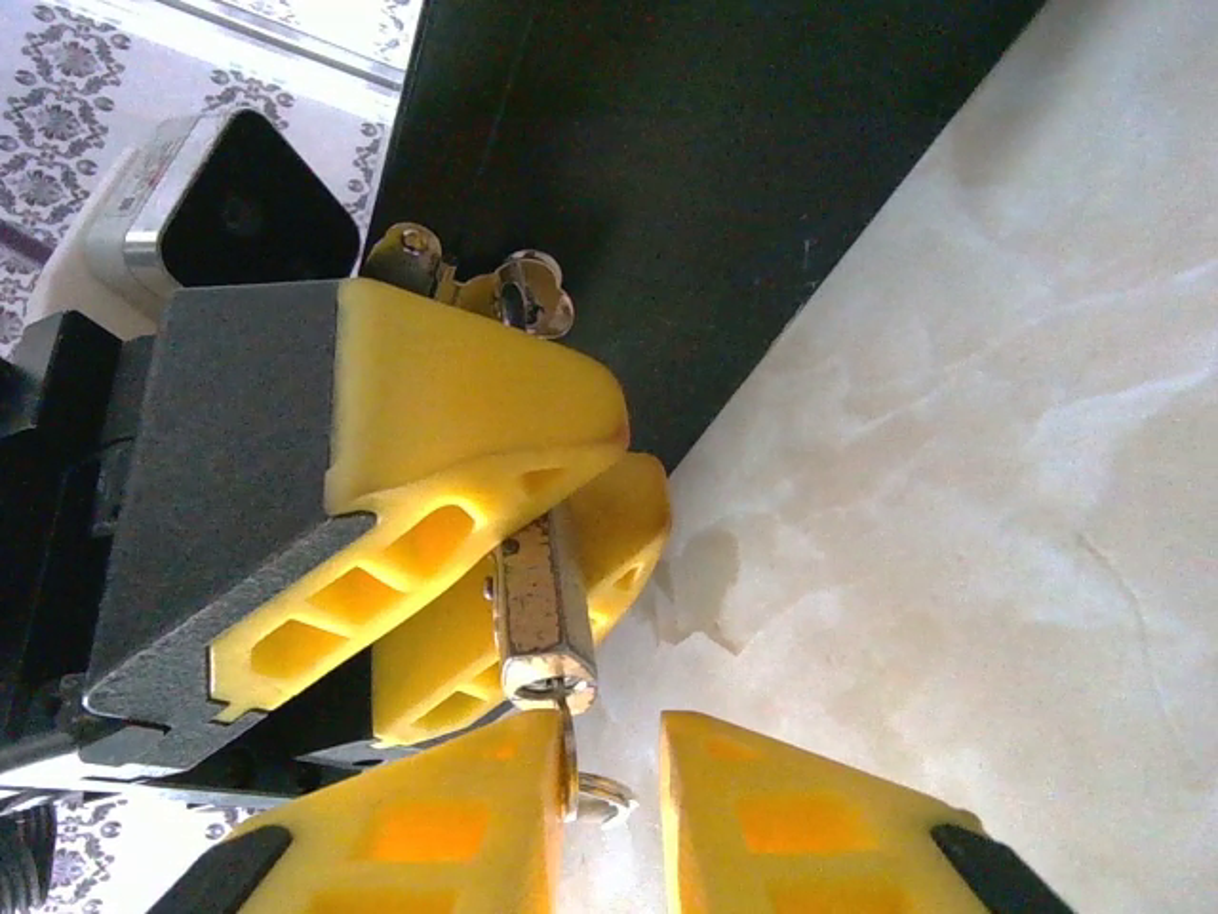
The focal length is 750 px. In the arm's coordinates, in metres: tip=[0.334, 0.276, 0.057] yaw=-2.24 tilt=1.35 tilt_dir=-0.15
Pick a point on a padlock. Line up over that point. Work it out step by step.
Padlock: at (543, 614)
Where the gripper would land: (897, 771)
Offset right in the image ≈ 0.002 m
Offset up in the image ≈ 0.015 m
Image right, in the arm's axes = (cos(yaw), sin(yaw)) = (cos(-2.24), sin(-2.24)) = (-0.620, -0.784)
Image up, in the arm's axes = (-sin(yaw), cos(yaw)) = (0.784, -0.620)
Move = offset right × image right + offset up × image up = 0.002 × (-0.620, -0.784) + 0.015 × (0.784, -0.620) = (0.011, -0.011) m
Goal = tip + move = (0.334, 0.276) + (0.011, -0.011) = (0.345, 0.265) m
Length of the move = √(0.011² + (-0.011)²) = 0.016 m
Already lined up (within 0.02 m)? 0.016 < 0.02, so yes
